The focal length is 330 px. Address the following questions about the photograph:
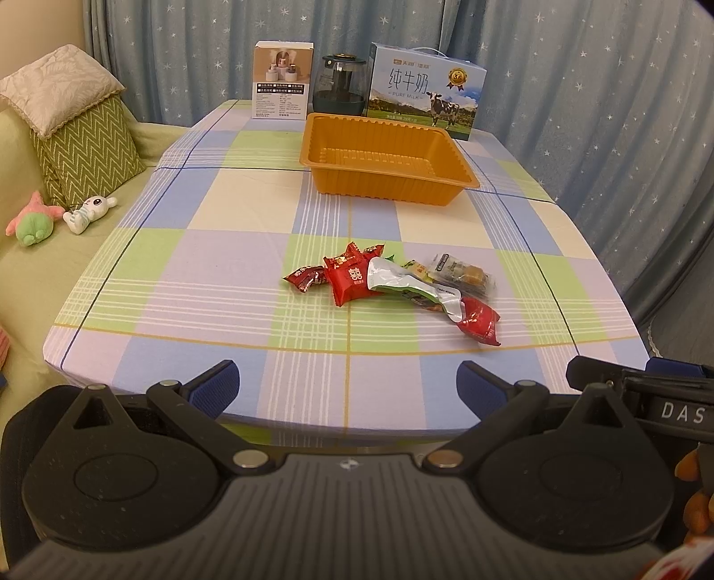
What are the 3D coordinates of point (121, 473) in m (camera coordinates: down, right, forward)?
(0.038, -0.045, 0.046)

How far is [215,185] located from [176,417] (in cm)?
49.3

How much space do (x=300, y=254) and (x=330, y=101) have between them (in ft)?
1.566

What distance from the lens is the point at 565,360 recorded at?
0.334m

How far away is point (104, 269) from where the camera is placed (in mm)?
343

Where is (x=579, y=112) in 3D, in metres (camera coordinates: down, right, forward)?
(-0.531, 0.719, 0.751)

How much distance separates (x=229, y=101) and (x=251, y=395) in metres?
0.848

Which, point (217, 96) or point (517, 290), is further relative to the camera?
point (217, 96)

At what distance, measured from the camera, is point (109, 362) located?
0.868 ft

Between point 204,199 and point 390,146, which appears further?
point 390,146

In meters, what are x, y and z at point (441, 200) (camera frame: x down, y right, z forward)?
(-0.132, 0.147, 0.507)

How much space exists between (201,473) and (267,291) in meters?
0.313

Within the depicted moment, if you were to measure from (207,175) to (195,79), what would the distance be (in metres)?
0.906

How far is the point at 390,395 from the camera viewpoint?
0.291m

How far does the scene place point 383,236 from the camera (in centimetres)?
44.9

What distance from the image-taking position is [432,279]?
1.289ft

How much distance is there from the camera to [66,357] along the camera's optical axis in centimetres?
25.5

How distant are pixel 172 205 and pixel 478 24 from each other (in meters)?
0.938

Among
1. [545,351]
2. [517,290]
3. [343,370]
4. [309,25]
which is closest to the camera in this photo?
[343,370]

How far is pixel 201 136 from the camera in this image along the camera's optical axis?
0.615 meters

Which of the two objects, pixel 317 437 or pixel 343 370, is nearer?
pixel 317 437

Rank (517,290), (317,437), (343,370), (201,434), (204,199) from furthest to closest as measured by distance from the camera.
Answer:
(204,199)
(517,290)
(343,370)
(317,437)
(201,434)

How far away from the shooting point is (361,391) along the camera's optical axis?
291 mm
